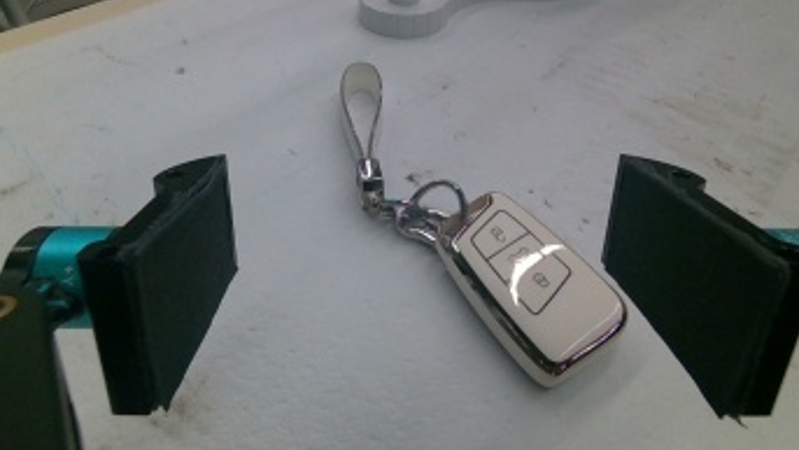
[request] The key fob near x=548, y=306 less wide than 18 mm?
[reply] No
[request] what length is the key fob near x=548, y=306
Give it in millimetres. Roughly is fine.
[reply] 60 mm
